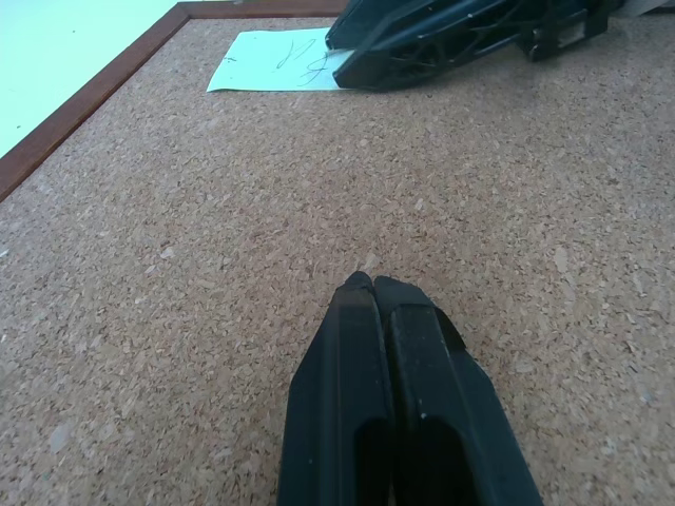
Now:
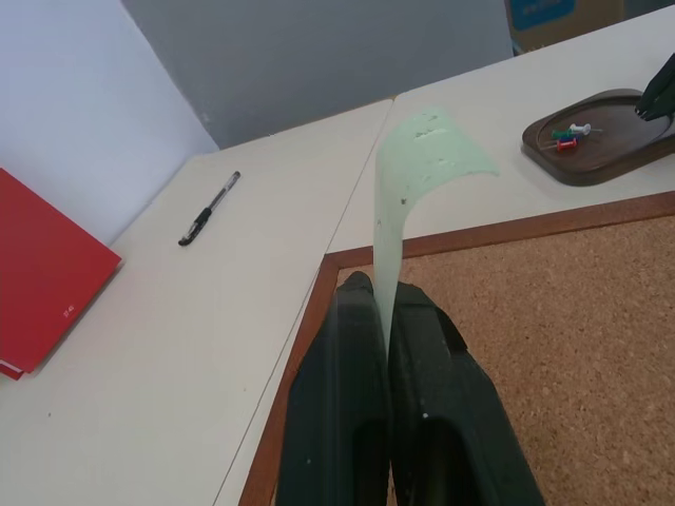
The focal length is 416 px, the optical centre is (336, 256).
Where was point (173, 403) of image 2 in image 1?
out of view
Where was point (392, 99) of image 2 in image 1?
out of view
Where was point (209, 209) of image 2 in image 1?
out of view
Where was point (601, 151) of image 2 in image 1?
out of view
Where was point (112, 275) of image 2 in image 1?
out of view
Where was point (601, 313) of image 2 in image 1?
[460, 85]
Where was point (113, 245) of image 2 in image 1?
out of view
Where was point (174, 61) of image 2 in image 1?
out of view
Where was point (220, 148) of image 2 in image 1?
out of view
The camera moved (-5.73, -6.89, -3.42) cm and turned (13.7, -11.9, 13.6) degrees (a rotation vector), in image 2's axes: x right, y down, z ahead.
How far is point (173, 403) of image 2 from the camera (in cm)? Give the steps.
In image 1: out of view, so can't triangulate
Depth ~ 29.7 cm
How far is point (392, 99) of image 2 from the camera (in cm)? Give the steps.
In image 1: out of view, so can't triangulate
Depth ~ 54.6 cm
